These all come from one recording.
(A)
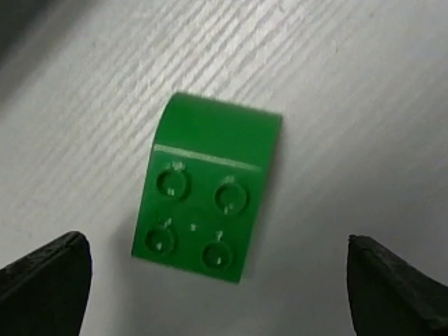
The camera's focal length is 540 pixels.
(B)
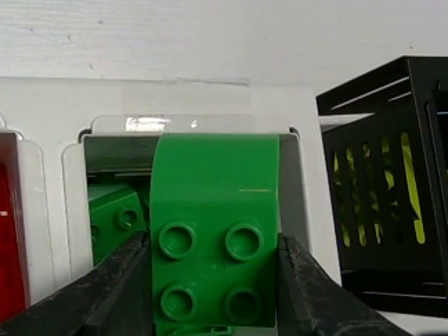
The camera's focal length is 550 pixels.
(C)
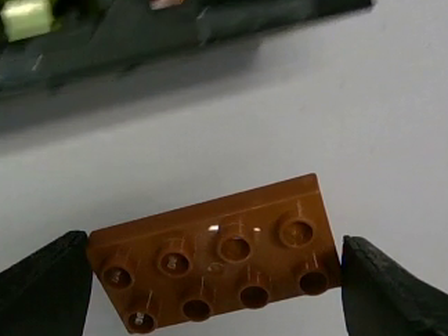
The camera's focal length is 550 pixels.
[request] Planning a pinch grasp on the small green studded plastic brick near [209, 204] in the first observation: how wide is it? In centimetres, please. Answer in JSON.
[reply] {"result_cm": 3}
